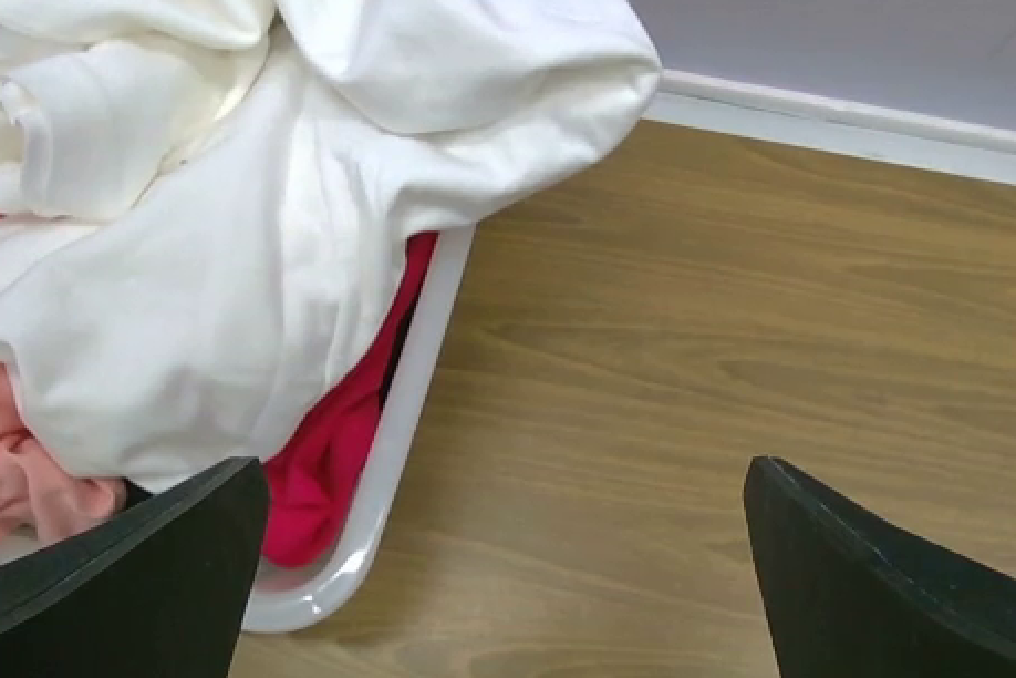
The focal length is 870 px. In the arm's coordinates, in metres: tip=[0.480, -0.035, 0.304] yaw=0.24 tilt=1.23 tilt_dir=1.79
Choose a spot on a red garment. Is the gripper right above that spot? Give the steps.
Red garment: at (315, 475)
Where the gripper would land: (504, 615)
Error right in the picture ≈ -0.078 m
Error up in the picture ≈ 0.049 m
Picture right, in the arm's axes = (cos(yaw), sin(yaw)) = (cos(0.24), sin(0.24)) = (0.971, 0.238)
Picture up, in the arm's axes = (-sin(yaw), cos(yaw)) = (-0.238, 0.971)
Move = error right × picture right + error up × picture up = -0.078 × (0.971, 0.238) + 0.049 × (-0.238, 0.971) = (-0.087, 0.029) m
Target = tip + move = (0.480, -0.035) + (-0.087, 0.029) = (0.393, -0.006) m
Distance to move = √((-0.087)² + 0.029²) = 0.092 m
Lined up (within 0.02 m)? 0.092 ≥ 0.02, so no
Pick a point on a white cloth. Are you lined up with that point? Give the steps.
White cloth: at (448, 60)
Where the gripper would land: (504, 615)
Error right in the picture ≈ -0.019 m
Error up in the picture ≈ 0.160 m
Picture right, in the arm's axes = (cos(yaw), sin(yaw)) = (cos(0.24), sin(0.24)) = (0.971, 0.238)
Picture up, in the arm's axes = (-sin(yaw), cos(yaw)) = (-0.238, 0.971)
Move = error right × picture right + error up × picture up = -0.019 × (0.971, 0.238) + 0.160 × (-0.238, 0.971) = (-0.057, 0.151) m
Target = tip + move = (0.480, -0.035) + (-0.057, 0.151) = (0.423, 0.116) m
Distance to move = √((-0.057)² + 0.151²) = 0.161 m
Lined up (within 0.02 m)? 0.161 ≥ 0.02, so no
